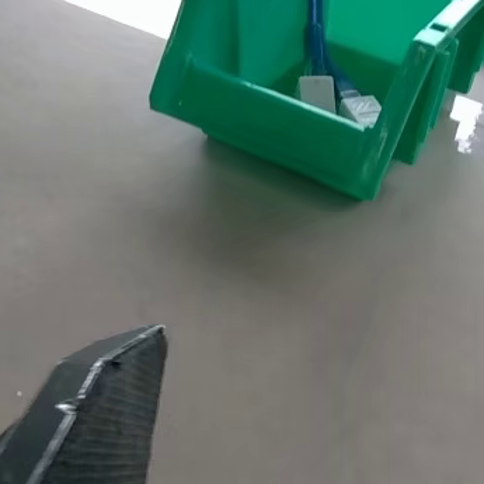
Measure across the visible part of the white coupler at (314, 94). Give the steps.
Real span ≈ 1.9 cm
Opposite edges: (299, 94), (334, 94)
Span in pixels = 334 - 299 = 35 px
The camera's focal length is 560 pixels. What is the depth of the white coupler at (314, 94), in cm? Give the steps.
Distance from the camera = focal length * real span / span in pixels = 560 * 1.9 / 35 = 30.4 cm
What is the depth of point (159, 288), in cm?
23.0
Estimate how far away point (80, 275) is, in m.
0.233
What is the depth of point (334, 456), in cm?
18.8
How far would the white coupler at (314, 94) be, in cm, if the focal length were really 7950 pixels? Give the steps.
Distance from the camera = focal length * real span / span in pixels = 7950 * 1.9 / 35 = 431.6 cm
